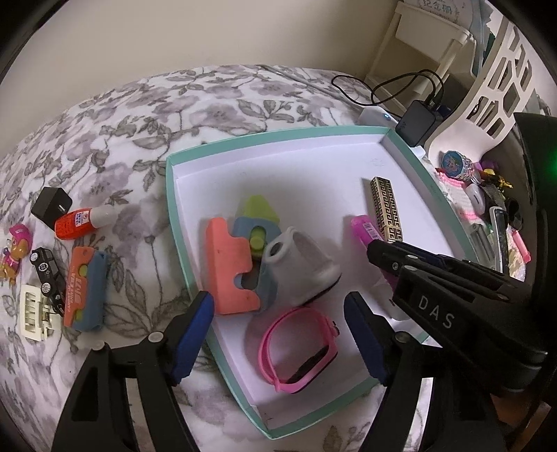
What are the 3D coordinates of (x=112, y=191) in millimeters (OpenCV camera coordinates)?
(-172, -50, 170)

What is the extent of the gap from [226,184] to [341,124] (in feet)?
0.662

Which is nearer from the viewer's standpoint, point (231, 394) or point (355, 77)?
point (231, 394)

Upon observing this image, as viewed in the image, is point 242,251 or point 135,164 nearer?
point 242,251

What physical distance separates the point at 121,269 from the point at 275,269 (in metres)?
0.131

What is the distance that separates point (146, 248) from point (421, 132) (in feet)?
1.142

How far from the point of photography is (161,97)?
0.246 m

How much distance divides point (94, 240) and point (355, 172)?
0.287 m

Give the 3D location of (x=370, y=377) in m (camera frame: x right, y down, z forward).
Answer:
(0.070, 0.104, 0.126)

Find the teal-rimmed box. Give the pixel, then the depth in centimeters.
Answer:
[169,194], 14.9 centimeters

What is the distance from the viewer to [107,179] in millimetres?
175

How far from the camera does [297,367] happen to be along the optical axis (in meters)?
0.137

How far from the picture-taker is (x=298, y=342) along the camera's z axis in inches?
5.73

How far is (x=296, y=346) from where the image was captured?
0.144m

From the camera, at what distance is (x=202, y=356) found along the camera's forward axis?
132mm

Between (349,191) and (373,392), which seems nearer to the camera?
(373,392)

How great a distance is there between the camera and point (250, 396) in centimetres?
12.2

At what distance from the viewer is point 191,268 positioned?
0.459 feet
